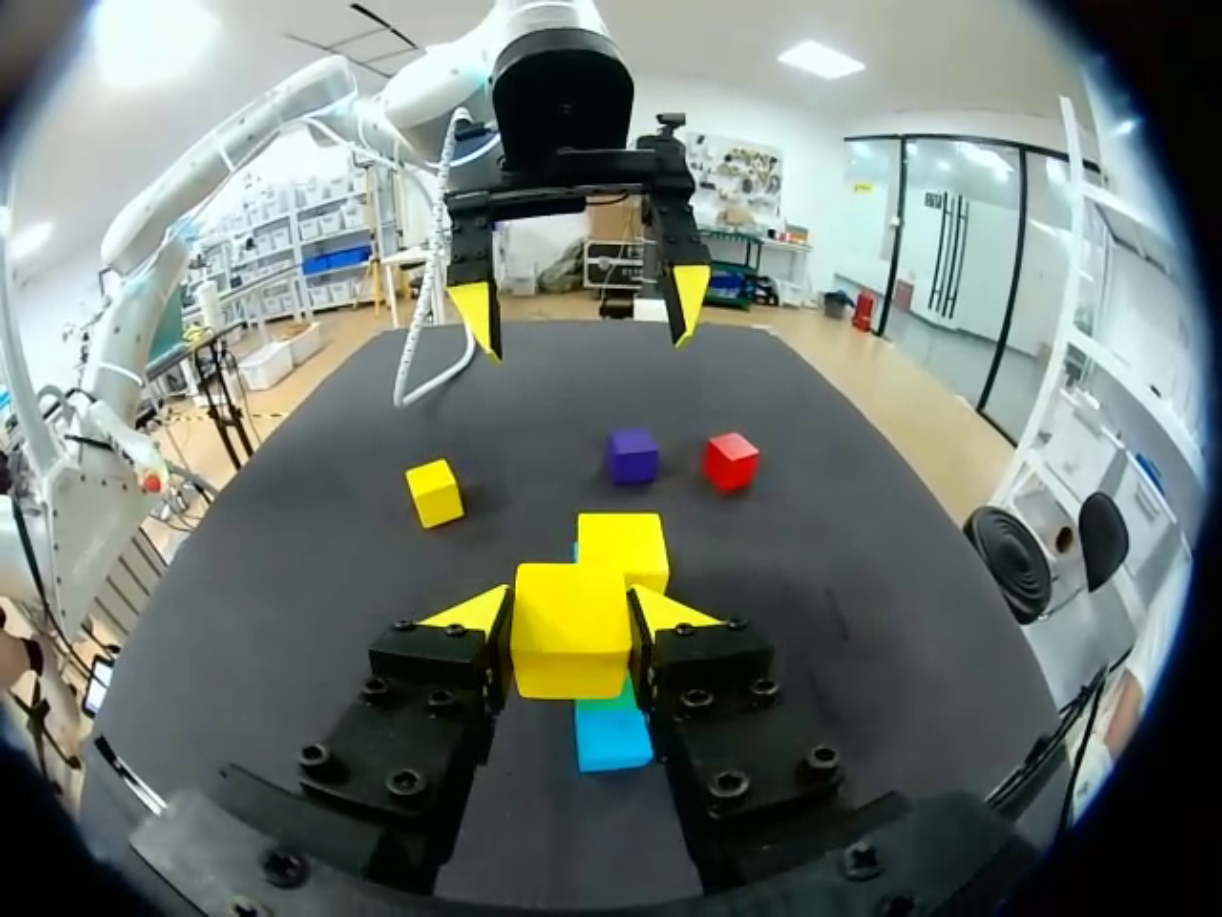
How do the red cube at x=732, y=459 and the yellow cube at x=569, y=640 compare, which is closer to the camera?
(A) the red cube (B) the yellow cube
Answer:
B
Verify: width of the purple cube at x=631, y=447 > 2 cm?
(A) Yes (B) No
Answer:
A
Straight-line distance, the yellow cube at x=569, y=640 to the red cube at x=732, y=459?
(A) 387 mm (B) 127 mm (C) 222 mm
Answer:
C
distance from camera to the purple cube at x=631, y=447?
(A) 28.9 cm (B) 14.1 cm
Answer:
A
